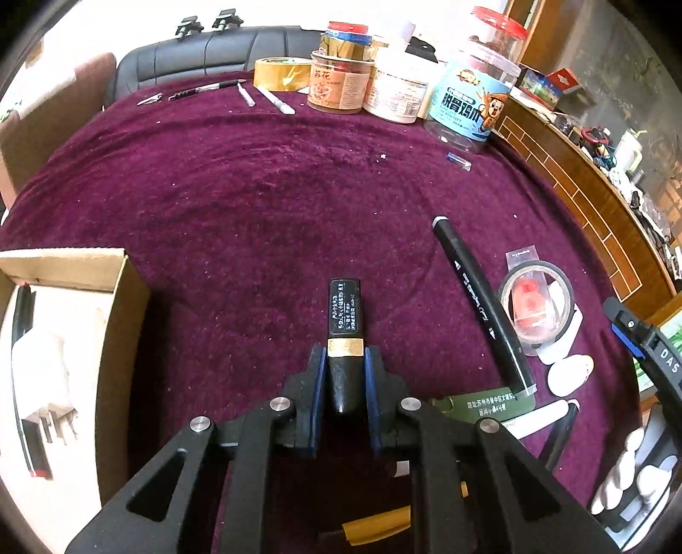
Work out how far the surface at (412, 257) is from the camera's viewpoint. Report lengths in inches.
7.0 inches
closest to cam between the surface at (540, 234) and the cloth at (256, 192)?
The cloth at (256, 192)
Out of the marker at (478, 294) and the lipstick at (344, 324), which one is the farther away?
The marker
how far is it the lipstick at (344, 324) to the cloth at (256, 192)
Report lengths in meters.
0.127 meters
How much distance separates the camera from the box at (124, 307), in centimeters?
9.2 centimeters
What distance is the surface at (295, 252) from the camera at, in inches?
6.3 inches
